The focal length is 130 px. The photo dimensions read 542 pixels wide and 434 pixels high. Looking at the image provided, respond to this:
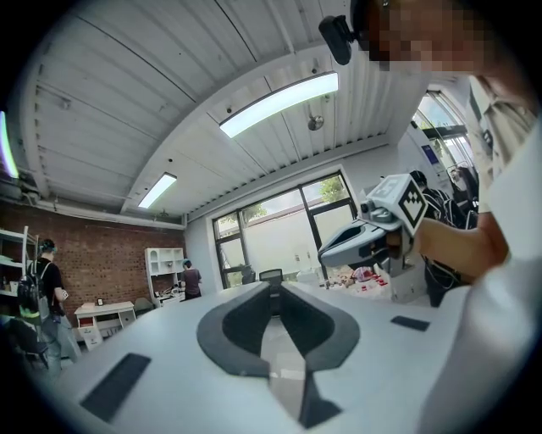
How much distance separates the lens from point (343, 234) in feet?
0.674

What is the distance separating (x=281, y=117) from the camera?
1.440 metres

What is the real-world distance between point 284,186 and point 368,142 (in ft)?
6.634

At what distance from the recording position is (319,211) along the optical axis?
2607 millimetres

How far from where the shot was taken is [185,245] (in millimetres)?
3540

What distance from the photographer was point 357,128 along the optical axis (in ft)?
5.784

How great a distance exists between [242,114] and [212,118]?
1.719 ft

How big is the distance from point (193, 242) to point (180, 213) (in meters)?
0.946

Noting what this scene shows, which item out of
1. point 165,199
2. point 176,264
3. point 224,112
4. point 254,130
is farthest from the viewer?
point 176,264

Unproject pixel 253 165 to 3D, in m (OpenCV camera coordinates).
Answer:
(-0.373, -0.994, 2.318)

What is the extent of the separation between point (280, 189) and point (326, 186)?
3.358 feet

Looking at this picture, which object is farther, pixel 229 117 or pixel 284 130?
pixel 284 130

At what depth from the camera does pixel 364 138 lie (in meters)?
2.033

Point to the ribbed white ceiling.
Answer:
(128, 94)

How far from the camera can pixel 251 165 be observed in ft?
7.561

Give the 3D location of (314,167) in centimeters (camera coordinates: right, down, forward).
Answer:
(85.4, -104.2, 247.0)

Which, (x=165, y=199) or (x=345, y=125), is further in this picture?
(x=165, y=199)

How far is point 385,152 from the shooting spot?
6.523ft
